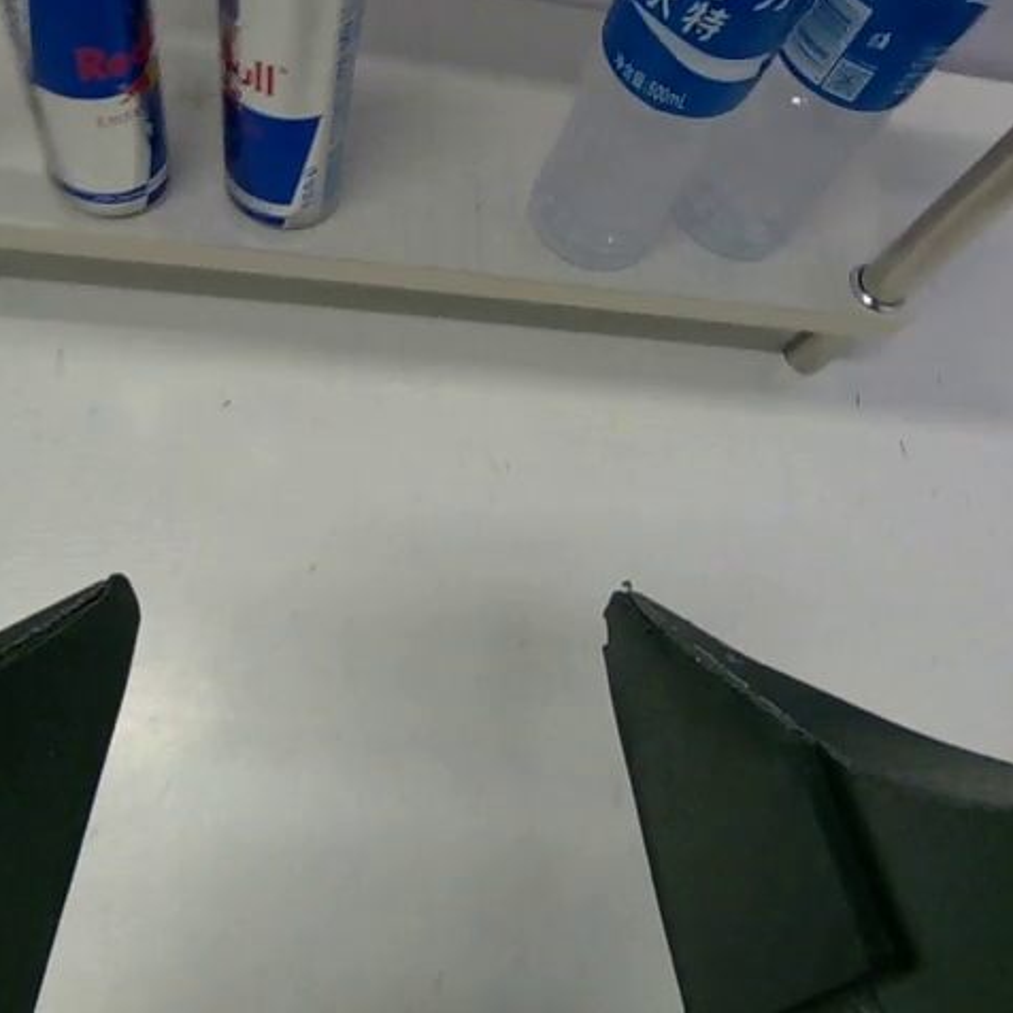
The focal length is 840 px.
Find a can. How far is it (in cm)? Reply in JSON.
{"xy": [288, 43], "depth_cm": 29.1}
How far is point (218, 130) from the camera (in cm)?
39.6
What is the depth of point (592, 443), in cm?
43.9
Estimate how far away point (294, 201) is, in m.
0.361
